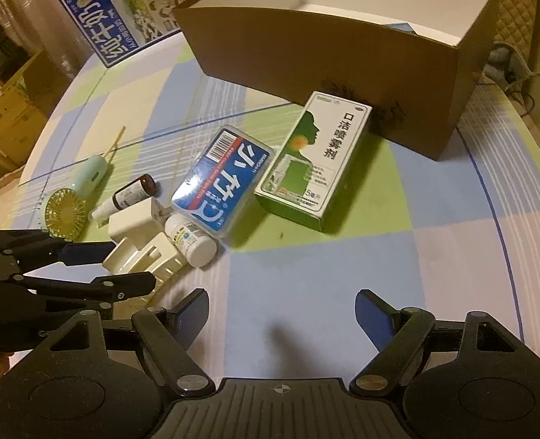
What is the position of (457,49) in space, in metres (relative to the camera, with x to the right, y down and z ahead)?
(0.114, -0.105, 0.140)

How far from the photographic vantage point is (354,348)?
18.9cm

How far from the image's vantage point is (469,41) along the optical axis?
15.6 centimetres

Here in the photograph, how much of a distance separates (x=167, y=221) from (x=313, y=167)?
0.132 m

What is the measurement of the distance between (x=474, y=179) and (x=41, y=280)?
0.333 metres

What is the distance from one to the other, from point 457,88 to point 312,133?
0.400ft

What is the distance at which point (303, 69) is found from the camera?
0.265 m

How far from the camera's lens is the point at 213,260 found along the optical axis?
253mm

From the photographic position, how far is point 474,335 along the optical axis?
2.58 inches

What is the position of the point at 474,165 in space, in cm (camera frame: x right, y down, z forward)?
(18.1, -4.8, 22.5)

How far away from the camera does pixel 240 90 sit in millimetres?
362

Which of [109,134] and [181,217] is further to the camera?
[109,134]

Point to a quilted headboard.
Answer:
(519, 0)

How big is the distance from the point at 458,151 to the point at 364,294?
199 mm

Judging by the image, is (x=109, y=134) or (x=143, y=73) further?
(x=143, y=73)

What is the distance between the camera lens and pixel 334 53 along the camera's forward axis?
0.220 meters

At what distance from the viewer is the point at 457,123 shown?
0.251m

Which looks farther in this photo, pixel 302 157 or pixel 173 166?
pixel 173 166
